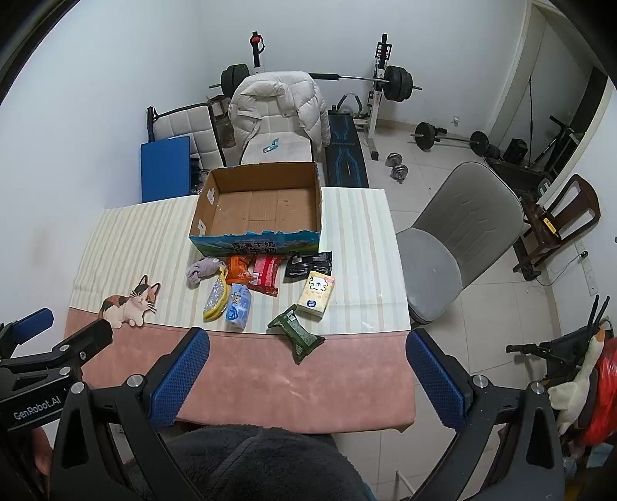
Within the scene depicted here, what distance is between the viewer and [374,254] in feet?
2.121

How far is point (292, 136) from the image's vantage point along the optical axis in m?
1.384

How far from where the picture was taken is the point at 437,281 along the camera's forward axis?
3.003 feet

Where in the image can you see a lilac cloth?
(202,269)

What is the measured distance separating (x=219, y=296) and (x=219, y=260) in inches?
3.91

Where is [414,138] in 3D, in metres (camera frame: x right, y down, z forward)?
(1.097, -1.256, 2.028)

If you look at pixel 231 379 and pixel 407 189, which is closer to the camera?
pixel 231 379

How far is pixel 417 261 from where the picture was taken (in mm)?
964

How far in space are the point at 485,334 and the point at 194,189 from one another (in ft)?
6.553

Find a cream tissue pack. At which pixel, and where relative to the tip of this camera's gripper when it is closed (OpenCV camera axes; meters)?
(316, 294), offset (0.020, 0.042, 0.419)

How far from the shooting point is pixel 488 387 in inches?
2.48

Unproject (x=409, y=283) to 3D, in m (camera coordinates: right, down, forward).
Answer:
(0.424, 0.094, 0.924)

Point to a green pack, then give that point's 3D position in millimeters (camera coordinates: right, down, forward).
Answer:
(297, 333), at (-23, 158, 504)

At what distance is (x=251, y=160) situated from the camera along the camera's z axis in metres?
1.285

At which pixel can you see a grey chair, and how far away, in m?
(455,246), 0.937 m

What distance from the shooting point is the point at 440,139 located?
2.108 metres

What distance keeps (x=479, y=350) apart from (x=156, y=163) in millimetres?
2200

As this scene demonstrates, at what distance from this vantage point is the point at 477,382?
0.220ft

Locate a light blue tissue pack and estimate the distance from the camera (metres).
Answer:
[237, 303], 0.530 metres

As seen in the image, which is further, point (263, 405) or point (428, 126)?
point (428, 126)

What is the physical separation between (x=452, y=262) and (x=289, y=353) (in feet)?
2.806

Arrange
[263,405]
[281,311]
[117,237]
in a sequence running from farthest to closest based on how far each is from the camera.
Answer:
[117,237], [281,311], [263,405]
